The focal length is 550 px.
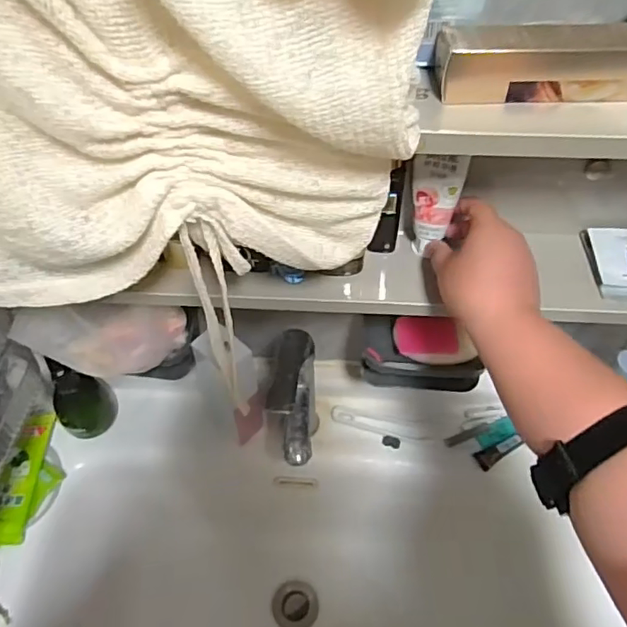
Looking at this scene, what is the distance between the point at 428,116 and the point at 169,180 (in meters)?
0.172

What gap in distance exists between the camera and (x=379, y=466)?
28.33 inches

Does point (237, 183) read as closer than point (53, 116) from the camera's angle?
No

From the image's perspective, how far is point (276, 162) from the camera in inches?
12.15

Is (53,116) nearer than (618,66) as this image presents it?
Yes

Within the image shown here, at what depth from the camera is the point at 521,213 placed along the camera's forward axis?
53.2 centimetres

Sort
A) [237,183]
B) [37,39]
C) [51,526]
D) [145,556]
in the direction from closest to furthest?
[37,39], [237,183], [51,526], [145,556]

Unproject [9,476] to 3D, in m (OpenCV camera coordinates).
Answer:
(-0.358, 0.190, 0.657)

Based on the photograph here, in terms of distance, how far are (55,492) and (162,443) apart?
5.51 inches

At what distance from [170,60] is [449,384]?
0.408 m

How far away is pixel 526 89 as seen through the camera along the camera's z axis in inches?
13.47

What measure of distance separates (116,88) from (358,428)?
54.0 cm

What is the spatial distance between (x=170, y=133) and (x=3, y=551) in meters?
0.564

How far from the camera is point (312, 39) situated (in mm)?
232

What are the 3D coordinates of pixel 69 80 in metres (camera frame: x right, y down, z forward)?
(-0.122, -0.117, 0.270)

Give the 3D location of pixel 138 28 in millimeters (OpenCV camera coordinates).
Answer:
(-81, -131, 245)

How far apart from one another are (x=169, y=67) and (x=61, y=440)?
0.597 meters

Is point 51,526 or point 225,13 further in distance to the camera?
point 51,526

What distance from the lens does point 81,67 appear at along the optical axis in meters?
0.259

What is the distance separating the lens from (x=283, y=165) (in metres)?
0.311

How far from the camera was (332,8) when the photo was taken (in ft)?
0.737

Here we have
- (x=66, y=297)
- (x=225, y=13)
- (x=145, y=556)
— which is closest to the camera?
(x=225, y=13)

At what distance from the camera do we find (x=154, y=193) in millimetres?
308
